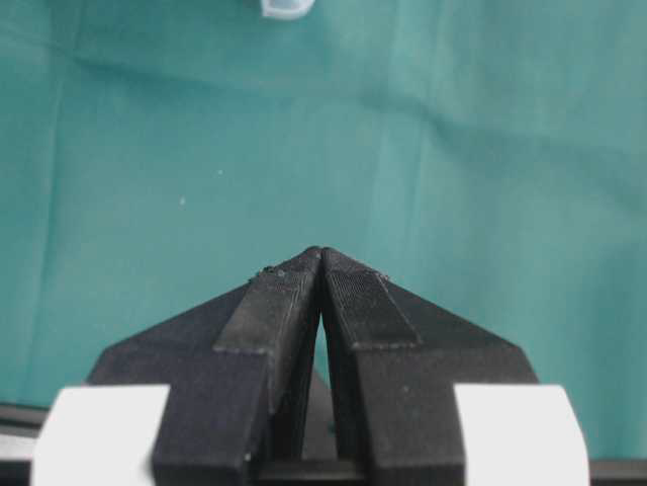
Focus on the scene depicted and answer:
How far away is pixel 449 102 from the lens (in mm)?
461

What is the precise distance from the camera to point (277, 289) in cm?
11.3

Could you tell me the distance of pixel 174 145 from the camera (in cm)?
44.1

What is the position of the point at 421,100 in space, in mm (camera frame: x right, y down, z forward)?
(78, -98, 459)

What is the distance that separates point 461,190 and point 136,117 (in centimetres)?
23.3

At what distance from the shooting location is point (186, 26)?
0.441 m

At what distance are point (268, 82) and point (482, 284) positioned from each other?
210mm

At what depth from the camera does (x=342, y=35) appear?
45.2 centimetres

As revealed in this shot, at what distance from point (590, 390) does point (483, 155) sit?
19.2 centimetres

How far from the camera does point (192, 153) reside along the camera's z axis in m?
0.443

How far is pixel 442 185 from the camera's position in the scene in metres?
0.462

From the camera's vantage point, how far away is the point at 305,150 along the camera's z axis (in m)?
0.451

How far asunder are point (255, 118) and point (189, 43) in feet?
0.224

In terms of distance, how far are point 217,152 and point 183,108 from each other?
38 millimetres

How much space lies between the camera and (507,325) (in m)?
0.469

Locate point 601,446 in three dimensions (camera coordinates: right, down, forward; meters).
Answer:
(0.216, 0.155, 0.478)

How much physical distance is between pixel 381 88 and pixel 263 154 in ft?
0.315

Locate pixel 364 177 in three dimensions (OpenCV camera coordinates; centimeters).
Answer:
(3.7, -4.3, 45.6)
